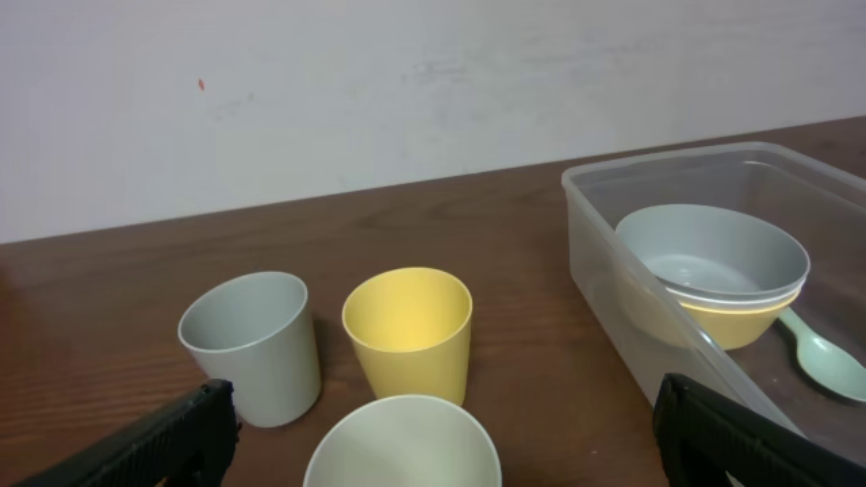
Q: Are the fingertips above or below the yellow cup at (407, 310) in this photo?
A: below
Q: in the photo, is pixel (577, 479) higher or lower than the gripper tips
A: lower
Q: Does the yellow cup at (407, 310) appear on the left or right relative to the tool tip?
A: left
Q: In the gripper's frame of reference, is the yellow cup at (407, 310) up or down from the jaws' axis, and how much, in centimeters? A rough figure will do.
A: 10cm down
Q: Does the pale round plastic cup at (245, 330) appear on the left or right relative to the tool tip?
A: left
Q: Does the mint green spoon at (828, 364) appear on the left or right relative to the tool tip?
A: right
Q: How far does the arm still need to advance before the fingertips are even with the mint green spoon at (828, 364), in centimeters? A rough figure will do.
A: 15cm
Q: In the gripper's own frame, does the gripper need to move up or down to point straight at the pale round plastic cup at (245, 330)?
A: down
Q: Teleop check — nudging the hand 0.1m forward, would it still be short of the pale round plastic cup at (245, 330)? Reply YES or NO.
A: YES
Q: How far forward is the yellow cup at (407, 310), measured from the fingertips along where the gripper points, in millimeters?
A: 179mm
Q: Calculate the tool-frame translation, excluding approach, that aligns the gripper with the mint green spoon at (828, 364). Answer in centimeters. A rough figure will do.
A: 26cm right and 12cm down
